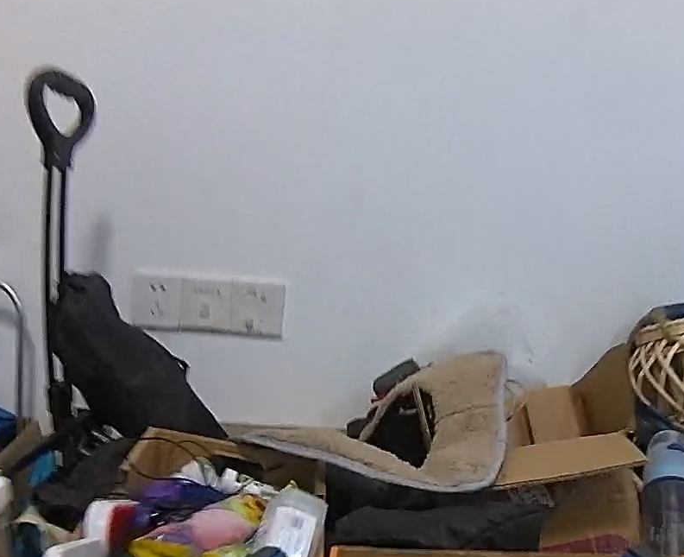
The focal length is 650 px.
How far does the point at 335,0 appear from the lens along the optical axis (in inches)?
39.91

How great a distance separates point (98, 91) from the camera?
3.354 ft

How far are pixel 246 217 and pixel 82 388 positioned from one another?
380mm

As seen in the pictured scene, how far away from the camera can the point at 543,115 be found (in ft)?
3.364

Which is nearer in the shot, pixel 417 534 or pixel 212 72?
pixel 417 534

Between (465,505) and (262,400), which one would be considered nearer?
(465,505)

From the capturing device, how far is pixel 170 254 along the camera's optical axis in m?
1.041

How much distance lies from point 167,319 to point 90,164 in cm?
30.0

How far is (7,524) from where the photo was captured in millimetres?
468

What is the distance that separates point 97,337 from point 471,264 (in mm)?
589

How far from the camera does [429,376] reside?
0.837 metres

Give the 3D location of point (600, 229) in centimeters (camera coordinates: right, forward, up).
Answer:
(43.3, 103.5, 9.4)

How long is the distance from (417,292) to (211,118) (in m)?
0.444

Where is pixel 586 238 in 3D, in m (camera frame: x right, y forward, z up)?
(0.407, 1.035, 0.076)

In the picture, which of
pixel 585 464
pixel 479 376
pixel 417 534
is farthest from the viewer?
pixel 479 376

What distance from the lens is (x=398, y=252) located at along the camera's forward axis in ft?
3.409

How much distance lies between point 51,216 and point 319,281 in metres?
0.443

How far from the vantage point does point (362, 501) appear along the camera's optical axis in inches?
24.34

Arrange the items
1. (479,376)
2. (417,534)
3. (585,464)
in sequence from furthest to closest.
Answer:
(479,376)
(585,464)
(417,534)

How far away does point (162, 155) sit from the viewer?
1.031 metres

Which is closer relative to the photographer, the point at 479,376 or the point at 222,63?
the point at 479,376

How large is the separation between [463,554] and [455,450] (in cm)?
18.0

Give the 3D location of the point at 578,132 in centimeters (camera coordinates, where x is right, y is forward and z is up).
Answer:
(38.7, 102.6, 25.9)
